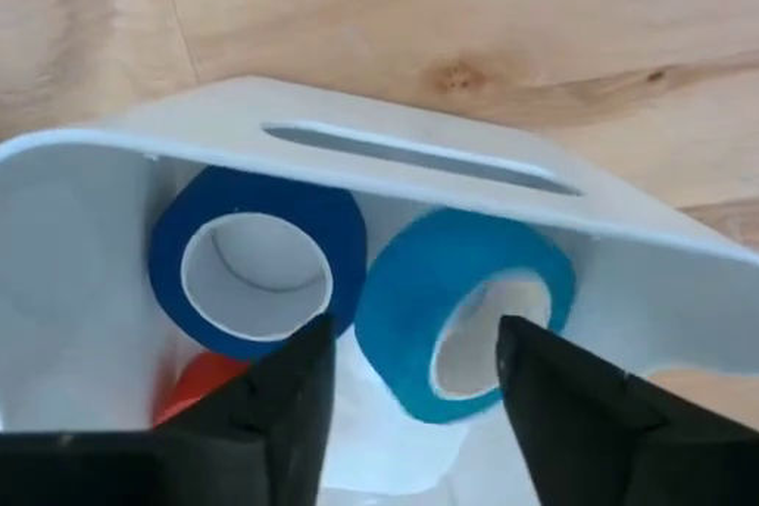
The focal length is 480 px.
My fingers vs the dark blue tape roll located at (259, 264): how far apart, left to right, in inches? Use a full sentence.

I need to move sideways to line up with the dark blue tape roll located at (259, 264), and the move is 1.8 in to the left.

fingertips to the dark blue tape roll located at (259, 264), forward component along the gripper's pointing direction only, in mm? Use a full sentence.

The axial distance from the jaws to the dark blue tape roll located at (259, 264) is 52 mm.

